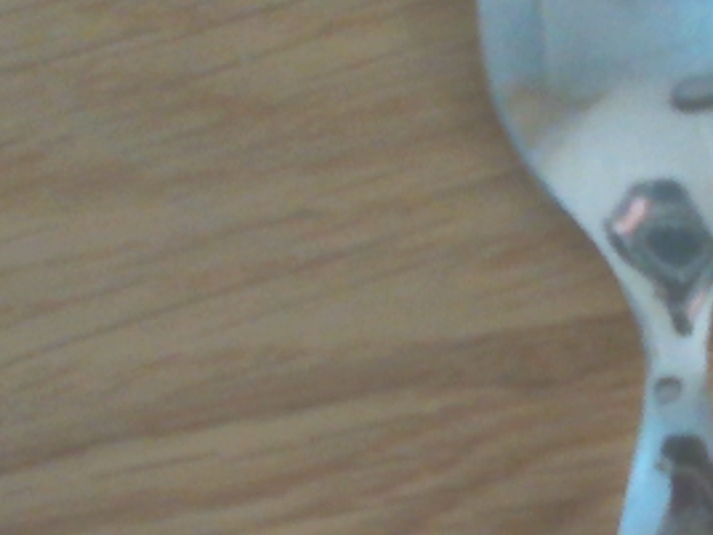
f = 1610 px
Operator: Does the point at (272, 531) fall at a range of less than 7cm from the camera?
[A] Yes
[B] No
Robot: [B] No
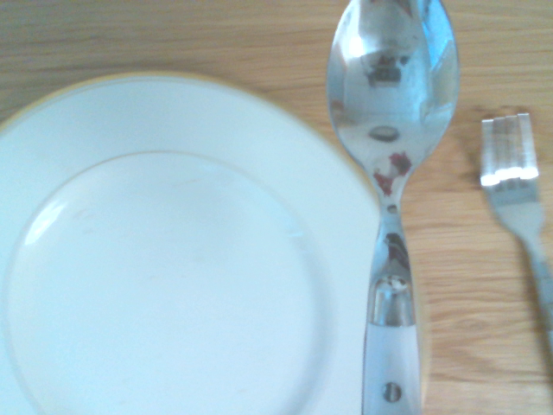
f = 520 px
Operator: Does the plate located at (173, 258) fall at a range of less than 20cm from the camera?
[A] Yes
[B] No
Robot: [B] No
